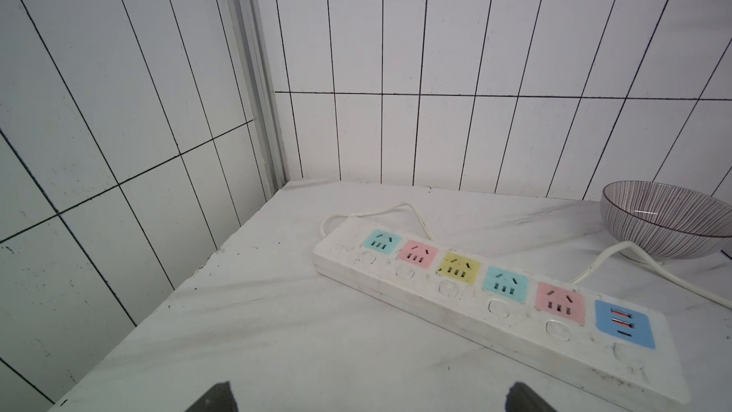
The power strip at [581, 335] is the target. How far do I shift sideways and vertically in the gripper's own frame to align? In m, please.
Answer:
The sideways and vertical offset from the gripper's axis to the power strip at [581, 335] is 0.16 metres to the right and 0.06 metres down.
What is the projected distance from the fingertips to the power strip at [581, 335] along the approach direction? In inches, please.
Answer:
The approach depth from the fingertips to the power strip at [581, 335] is about 3 inches.
